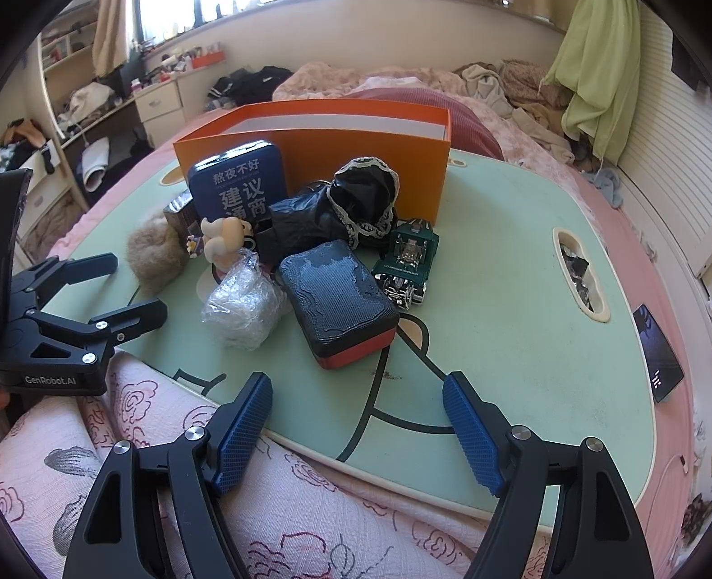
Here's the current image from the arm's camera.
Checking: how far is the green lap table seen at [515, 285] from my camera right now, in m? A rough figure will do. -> Close to 0.16 m.
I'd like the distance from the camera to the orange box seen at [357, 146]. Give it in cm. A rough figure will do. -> Depth: 17 cm.
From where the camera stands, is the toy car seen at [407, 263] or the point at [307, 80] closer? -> Pretty sure it's the toy car seen at [407, 263].
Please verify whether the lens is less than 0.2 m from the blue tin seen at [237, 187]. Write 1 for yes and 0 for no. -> 1
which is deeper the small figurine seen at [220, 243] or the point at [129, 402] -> I'd go with the small figurine seen at [220, 243].
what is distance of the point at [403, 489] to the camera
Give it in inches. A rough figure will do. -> It's 4 in away.
